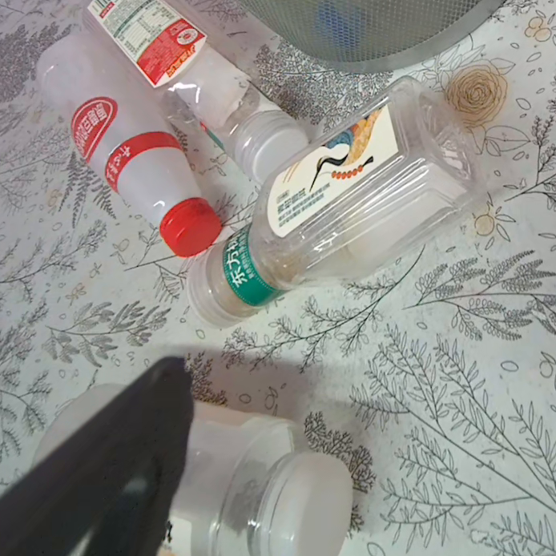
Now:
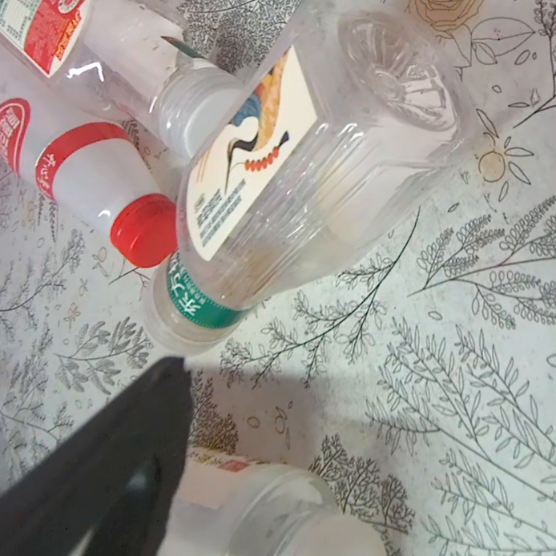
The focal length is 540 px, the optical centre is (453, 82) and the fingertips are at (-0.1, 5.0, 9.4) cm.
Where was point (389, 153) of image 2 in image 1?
[438, 184]
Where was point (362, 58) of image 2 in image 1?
[424, 125]
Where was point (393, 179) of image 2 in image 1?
[430, 207]
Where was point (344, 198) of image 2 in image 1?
[394, 211]
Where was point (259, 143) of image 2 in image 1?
[347, 161]
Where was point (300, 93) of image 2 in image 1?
[387, 134]
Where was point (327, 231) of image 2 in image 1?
[352, 246]
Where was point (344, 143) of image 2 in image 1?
[415, 169]
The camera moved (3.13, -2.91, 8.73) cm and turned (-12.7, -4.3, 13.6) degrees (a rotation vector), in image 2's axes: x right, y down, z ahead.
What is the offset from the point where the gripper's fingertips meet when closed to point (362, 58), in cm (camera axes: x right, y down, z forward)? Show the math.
In image 1: (424, 125)
Lens distortion: small
Corrected for the turn = (424, 125) rotated by (12.7, 4.3, -13.6) degrees = (461, 7)
Parallax in x = 461 - 362 = 99 px
Pixels from centre = 461 - 453 = 8 px
Depth = (focal length * move right - pixels from centre * move ahead) / parallax = (540 * 3.13 - 8 * 8.73) / 99 = (1690.2 - 69.84) / 99 = 1620.36 / 99 = 16.4 cm
Right of the camera = (x - centre x) * depth / focal length = (362 - 453) * 16.4 / 540 = -2.8 cm
Down from the camera = (y - centre y) * depth / focal length = (58 - 82) * 16.4 / 540 = -0.7 cm
Offset = (right, down, depth) - fingertips = (-2.8, -0.7, 16.4) - (-0.1, 5.0, 9.4) = (-2.7, -5.7, 7.0) cm
Between the fingers? no
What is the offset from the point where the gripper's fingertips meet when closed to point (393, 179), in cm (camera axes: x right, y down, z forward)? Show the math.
In image 1: (430, 207)
Lens distortion: small
Corrected for the turn = (430, 207) rotated by (12.7, 4.3, -13.6) degrees = (486, 83)
Parallax in y = 83 - 179 = -96 px
Pixels from centre = 83 - 82 = 1 px
Depth = (focal length * move down - pixels from centre * move ahead) / parallax = (540 * (-2.91) - 1 * 8.73) / (-96) = (-1571.4 - 8.73) / (-96) = -1580.13 / (-96) = 16.5 cm
Right of the camera ≈ -1.8 cm
Down from the camera ≈ 2.8 cm
Offset = (right, down, depth) - fingertips = (-1.8, 2.8, 16.5) - (-0.1, 5.0, 9.4) = (-1.7, -2.2, 7.1) cm
Between the fingers? no
